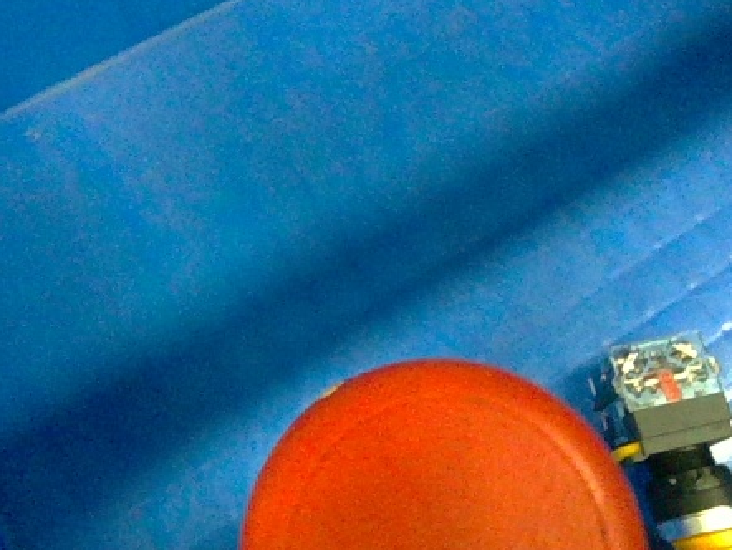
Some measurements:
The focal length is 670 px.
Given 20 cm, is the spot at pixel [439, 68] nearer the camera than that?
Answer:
No
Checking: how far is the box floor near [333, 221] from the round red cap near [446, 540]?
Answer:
22.1 cm
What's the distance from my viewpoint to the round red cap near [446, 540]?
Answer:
6.1 cm
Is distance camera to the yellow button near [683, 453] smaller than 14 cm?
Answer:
No
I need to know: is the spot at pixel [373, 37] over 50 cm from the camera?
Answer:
No
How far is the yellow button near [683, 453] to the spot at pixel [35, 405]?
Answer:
22.6 cm
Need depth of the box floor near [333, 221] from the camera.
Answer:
27.6 cm
